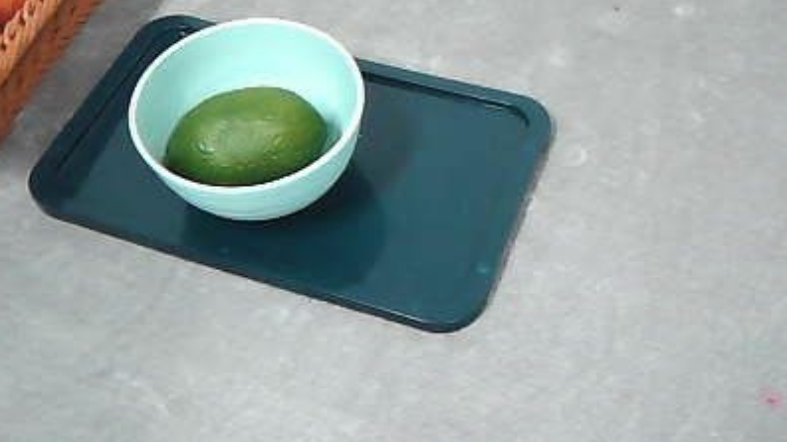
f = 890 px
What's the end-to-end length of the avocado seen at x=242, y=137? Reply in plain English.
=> It measures roughly 7.9 cm.
